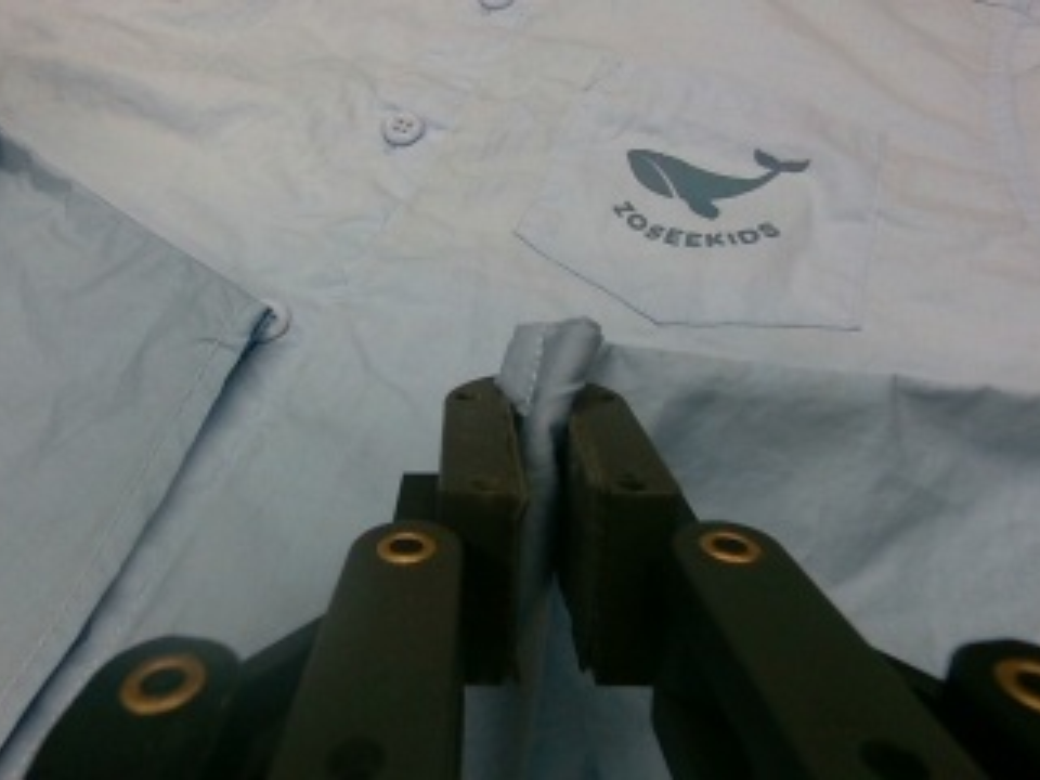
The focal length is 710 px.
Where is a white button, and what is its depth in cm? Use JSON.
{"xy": [404, 125], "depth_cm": 20.7}
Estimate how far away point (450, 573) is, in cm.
6.8
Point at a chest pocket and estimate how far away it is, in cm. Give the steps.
Position in the image: (703, 203)
Edge pixels: (549, 177), (873, 230)
Apparent size = √((873 - 549)² + (230 - 177)²) = 328 px
Real size ≈ 8.6 cm
Distance = focal length × real size / apparent size = 710 × 8.6 / 328 = 18.6 cm
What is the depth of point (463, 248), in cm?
18.1
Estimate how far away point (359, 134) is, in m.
0.206
